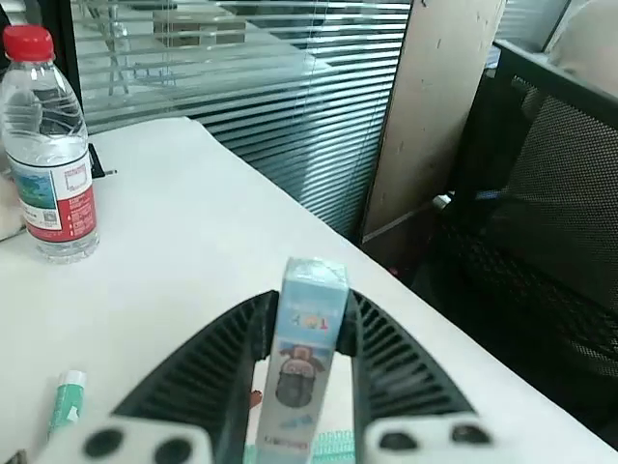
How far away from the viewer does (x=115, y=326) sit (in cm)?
39.7

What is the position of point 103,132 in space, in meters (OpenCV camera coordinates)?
(-0.313, -0.145, 0.638)

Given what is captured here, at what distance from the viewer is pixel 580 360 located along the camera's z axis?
68.0 cm

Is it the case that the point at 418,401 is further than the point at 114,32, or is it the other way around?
the point at 114,32

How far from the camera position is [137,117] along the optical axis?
2.445 ft

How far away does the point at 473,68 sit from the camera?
1.185 metres

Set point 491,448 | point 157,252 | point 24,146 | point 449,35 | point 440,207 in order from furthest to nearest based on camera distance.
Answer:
point 449,35, point 440,207, point 157,252, point 24,146, point 491,448

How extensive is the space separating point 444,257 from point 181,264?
1.745 ft

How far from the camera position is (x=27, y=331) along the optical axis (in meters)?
0.377

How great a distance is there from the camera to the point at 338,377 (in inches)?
15.92

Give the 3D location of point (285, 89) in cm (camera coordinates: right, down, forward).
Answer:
(-7.1, -30.9, 94.2)

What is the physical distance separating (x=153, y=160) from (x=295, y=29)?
45.7 centimetres

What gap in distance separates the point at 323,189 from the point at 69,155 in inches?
34.50

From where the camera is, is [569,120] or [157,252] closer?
[157,252]

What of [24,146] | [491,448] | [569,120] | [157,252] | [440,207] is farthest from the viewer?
[440,207]

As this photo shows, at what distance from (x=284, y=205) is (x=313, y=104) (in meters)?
0.508

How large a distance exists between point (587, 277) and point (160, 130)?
681 mm

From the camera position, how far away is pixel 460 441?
0.248 ft

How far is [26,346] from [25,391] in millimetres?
43

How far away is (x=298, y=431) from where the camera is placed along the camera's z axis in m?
0.138

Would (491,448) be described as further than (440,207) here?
No

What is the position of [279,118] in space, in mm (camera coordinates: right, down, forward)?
(-86, -255, 976)

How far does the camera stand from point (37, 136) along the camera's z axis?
357 mm
